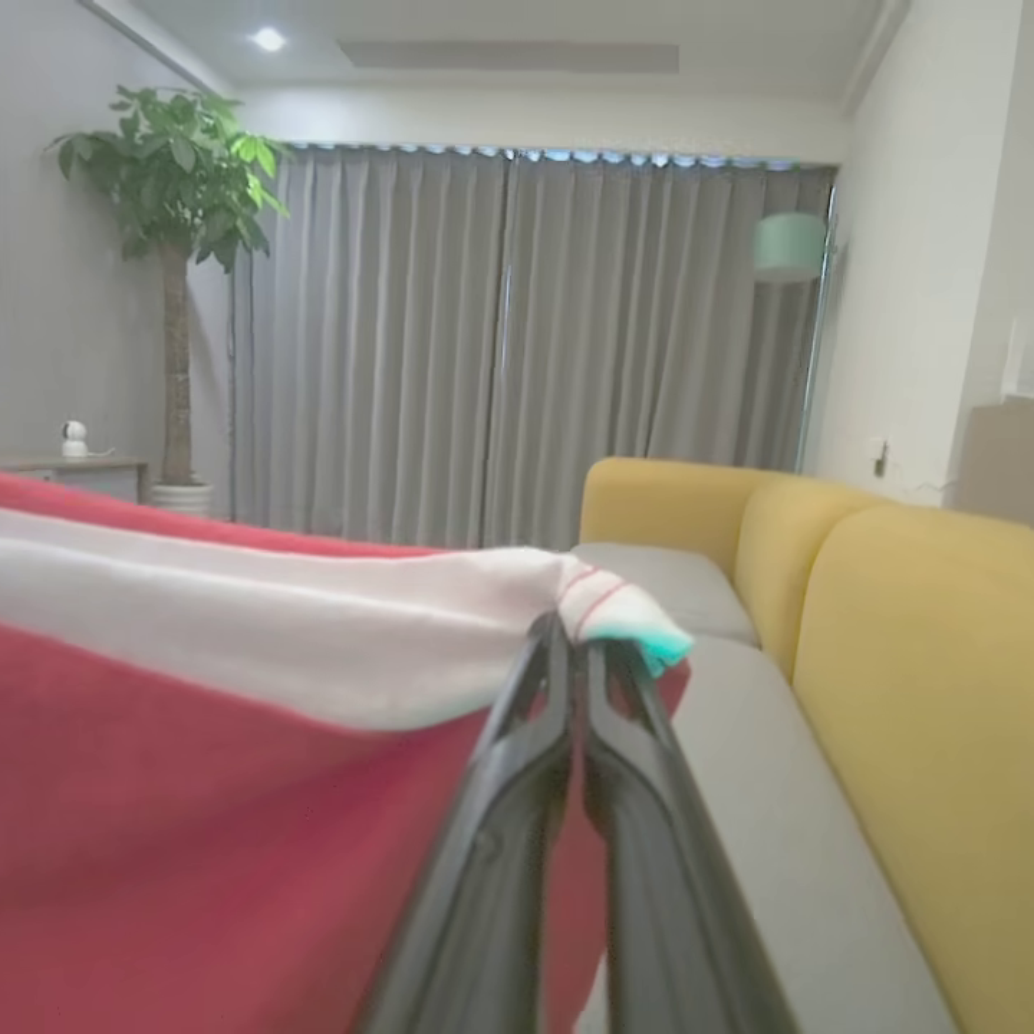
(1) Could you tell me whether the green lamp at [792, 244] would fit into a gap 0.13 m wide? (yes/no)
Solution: No.
